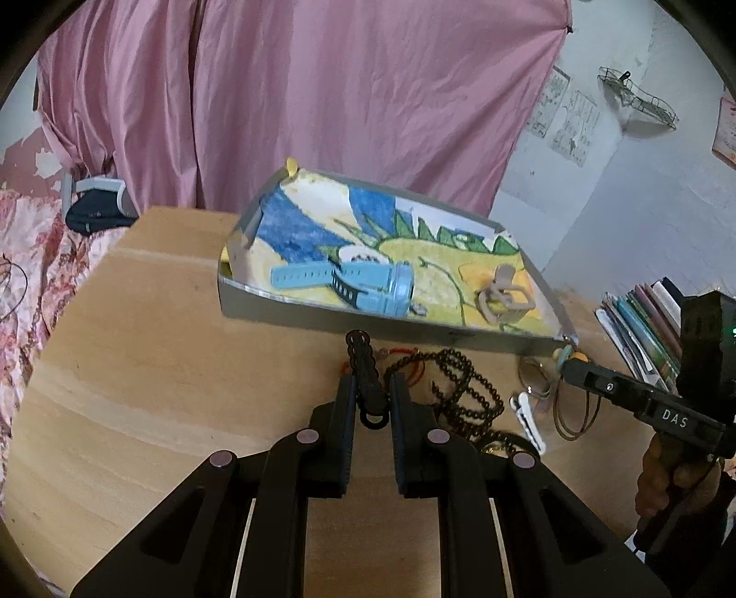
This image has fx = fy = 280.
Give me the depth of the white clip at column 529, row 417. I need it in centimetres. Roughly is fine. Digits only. 20
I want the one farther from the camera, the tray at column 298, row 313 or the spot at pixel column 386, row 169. spot at pixel column 386, row 169
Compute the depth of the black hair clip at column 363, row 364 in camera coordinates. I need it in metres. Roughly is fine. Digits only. 0.13
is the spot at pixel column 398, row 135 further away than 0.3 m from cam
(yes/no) Yes.
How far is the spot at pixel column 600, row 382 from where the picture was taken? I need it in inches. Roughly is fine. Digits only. 5
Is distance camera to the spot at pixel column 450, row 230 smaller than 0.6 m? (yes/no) Yes.
